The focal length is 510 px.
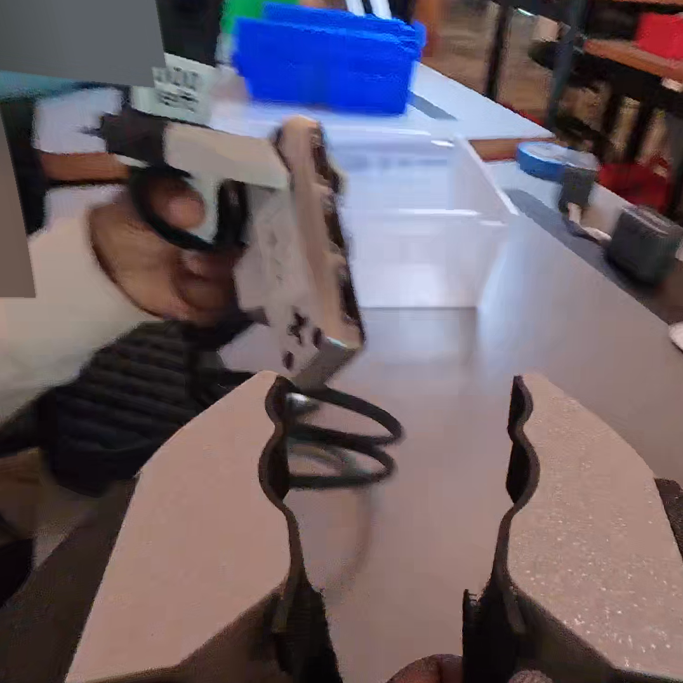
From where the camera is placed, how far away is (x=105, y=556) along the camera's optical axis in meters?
0.08

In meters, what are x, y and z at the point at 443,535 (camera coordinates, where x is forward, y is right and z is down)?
(0.301, 0.066, 0.124)

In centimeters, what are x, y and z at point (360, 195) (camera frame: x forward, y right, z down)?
(64.6, 3.1, -16.6)

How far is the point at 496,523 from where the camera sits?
1.010 ft

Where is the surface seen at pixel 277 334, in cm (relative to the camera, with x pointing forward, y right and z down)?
(20.5, -2.2, 0.0)

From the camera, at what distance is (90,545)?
0.260ft

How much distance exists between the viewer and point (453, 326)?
1.583 feet

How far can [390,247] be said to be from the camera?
46.4 centimetres

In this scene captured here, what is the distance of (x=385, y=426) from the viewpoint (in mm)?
373

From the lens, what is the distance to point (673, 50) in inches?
75.55

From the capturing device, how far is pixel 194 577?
0.236ft

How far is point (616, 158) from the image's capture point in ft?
7.97
